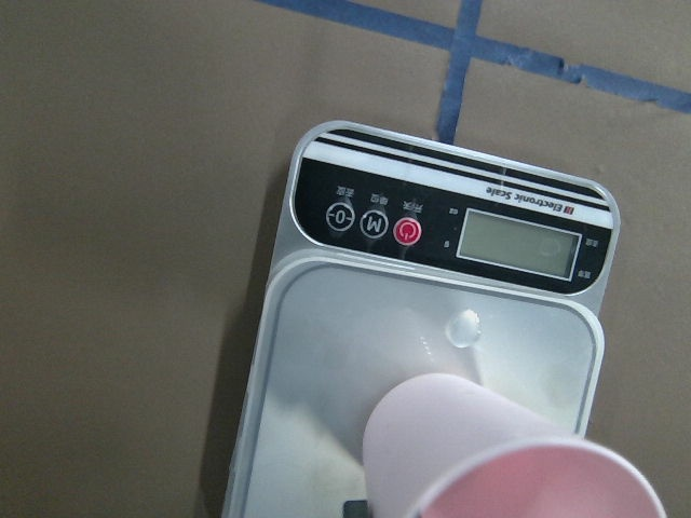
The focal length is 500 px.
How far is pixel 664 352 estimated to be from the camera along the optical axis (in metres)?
0.257

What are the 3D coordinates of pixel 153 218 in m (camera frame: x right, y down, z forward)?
(-0.084, -0.019, 0.219)

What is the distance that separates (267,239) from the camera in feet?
0.742

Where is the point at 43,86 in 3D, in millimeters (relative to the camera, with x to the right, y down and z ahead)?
(-126, -73, 209)

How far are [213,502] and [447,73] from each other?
22.7 centimetres

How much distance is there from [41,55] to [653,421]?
0.337m

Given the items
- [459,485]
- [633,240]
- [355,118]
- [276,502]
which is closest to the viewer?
[459,485]

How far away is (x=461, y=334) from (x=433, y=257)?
0.034 meters

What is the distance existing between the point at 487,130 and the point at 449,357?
0.351ft

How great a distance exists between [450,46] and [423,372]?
14.5cm

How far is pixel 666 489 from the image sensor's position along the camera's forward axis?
0.266 m

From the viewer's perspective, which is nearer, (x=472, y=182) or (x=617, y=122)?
(x=472, y=182)

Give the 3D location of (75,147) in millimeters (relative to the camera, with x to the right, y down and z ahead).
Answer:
(-115, -49, 213)

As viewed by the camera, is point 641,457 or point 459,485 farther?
point 641,457

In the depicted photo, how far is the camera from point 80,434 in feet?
0.739

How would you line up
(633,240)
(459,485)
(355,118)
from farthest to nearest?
(633,240) > (355,118) > (459,485)

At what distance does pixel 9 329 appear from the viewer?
0.217 metres

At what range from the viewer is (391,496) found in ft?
0.494

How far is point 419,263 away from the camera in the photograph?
0.215 metres

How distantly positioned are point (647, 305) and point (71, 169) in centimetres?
27.8

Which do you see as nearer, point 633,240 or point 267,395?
point 267,395

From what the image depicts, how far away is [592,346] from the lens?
21.3cm

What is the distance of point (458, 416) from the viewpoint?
167 mm
